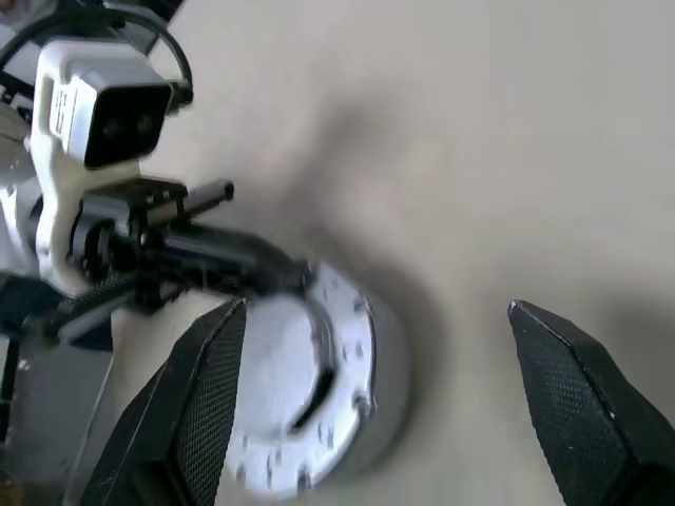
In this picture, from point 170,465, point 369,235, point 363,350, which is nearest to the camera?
point 170,465

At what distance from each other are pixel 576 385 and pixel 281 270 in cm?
11.0

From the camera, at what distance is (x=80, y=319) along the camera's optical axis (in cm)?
15.8

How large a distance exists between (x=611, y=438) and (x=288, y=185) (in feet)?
0.718

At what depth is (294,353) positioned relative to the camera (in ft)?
0.495

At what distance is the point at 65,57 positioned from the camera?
156mm

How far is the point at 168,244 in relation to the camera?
0.552 feet

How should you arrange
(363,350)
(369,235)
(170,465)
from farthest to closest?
1. (369,235)
2. (363,350)
3. (170,465)

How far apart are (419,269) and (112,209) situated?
0.129m

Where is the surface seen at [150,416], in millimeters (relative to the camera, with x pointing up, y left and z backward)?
(-26, 29, -65)

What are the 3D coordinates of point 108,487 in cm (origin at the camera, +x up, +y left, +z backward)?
(-3.4, 3.2, -5.9)

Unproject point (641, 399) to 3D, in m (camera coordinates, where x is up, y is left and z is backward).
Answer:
(-0.024, -0.051, -0.068)

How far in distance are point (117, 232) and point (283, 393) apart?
95 mm

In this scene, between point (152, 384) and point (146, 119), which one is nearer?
point (152, 384)

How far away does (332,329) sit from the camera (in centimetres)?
15.2

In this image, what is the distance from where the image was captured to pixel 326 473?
13.2cm

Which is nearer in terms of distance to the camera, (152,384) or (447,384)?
(152,384)

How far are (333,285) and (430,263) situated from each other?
42 mm

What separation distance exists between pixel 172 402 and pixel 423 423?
106 mm

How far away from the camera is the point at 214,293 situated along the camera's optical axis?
0.177 meters

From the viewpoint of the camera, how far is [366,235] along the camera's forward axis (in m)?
0.202

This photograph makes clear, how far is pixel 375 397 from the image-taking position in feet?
0.449

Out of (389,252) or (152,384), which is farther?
(389,252)
